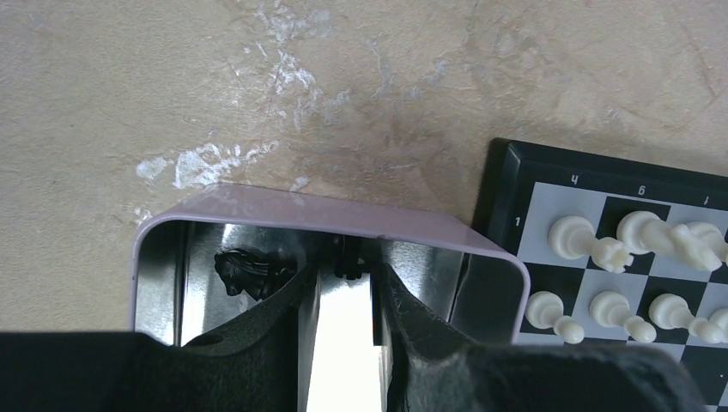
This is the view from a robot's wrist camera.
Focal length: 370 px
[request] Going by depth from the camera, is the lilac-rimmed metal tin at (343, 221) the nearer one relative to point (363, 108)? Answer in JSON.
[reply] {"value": true}
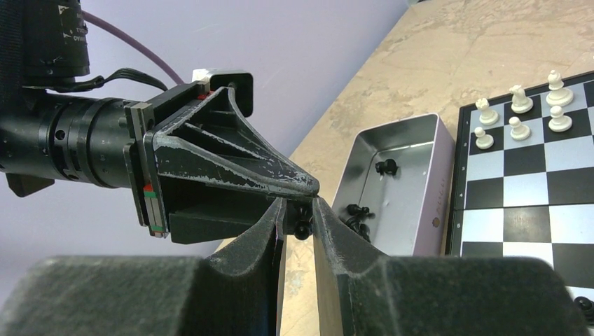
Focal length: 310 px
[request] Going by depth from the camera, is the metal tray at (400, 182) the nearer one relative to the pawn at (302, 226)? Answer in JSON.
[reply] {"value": false}
